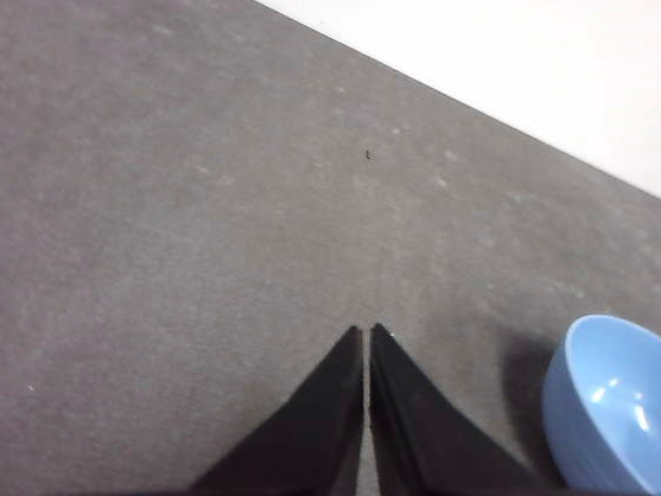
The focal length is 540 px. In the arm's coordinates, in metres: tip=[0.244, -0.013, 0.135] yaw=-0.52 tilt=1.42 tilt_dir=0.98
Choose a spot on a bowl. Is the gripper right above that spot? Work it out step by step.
Bowl: at (642, 407)
Spot straight below the gripper: below the picture
Offset right in the picture: about 0.225 m
Offset up in the picture: about 0.132 m
Picture right, in the arm's axes = (cos(yaw), sin(yaw)) = (cos(-0.52), sin(-0.52)) = (0.868, -0.497)
Picture up, in the arm's axes = (-sin(yaw), cos(yaw)) = (0.497, 0.868)
Move = offset right * picture right + offset up * picture up = 0.225 * (0.868, -0.497) + 0.132 * (0.497, 0.868) = (0.261, 0.003) m
Goal = tip + move = (0.244, -0.013) + (0.261, 0.003) = (0.505, -0.010) m
Distance to move = sqrt(0.261^2 + 0.003^2) = 0.261 m
Lined up (within 0.02 m)? 0.261 >= 0.02, so no
